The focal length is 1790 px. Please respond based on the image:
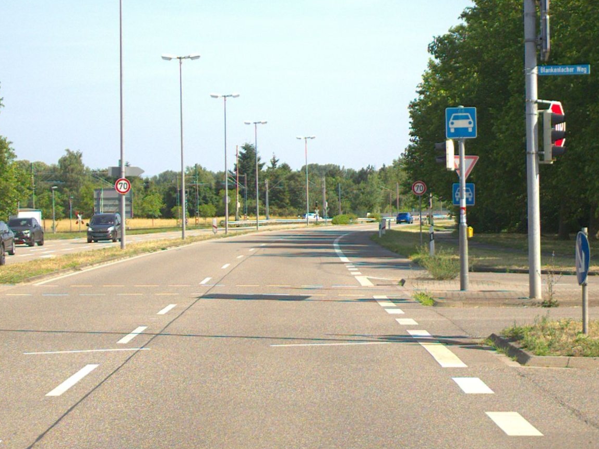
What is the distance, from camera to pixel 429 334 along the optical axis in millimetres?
22684

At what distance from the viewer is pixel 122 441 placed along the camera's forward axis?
39.8 feet

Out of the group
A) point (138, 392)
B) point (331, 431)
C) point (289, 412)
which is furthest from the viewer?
point (138, 392)

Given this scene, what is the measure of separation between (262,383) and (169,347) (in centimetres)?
426

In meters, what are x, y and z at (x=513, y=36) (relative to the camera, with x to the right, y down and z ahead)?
(9.41, -8.24, 78.72)

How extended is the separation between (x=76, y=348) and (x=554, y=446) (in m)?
8.95

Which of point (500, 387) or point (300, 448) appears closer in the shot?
point (300, 448)

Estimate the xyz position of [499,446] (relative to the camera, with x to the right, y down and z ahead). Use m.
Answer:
(1.34, 1.48, 11.99)

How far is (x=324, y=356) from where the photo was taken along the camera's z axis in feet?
62.1

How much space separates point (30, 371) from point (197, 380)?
75.2 inches

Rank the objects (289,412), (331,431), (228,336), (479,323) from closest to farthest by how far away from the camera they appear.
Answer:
(331,431)
(289,412)
(228,336)
(479,323)

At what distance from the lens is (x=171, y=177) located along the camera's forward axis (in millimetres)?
68782

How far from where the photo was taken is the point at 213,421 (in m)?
13.3

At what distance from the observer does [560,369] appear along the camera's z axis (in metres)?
17.6

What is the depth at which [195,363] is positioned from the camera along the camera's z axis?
18229 millimetres

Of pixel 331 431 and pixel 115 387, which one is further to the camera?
pixel 115 387

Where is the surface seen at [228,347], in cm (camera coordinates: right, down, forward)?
(-82, 139, 2044)

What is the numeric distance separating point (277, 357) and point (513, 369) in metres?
2.67

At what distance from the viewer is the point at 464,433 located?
1283cm

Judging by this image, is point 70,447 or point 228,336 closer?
point 70,447

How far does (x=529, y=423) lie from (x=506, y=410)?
84 centimetres

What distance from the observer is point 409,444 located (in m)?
12.0

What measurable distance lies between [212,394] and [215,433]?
2595 mm
